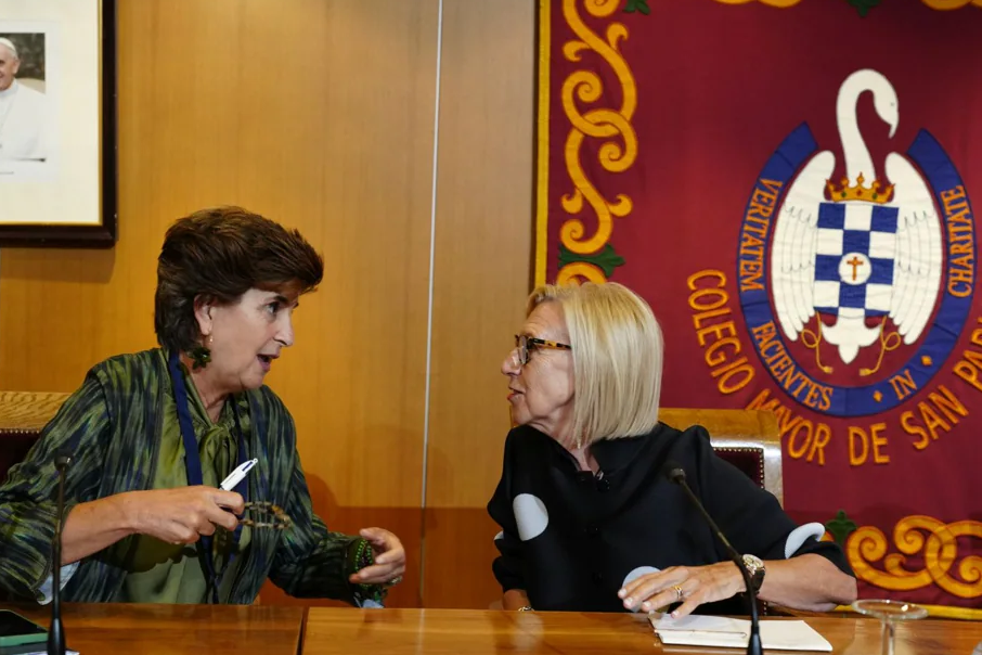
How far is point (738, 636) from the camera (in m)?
1.693
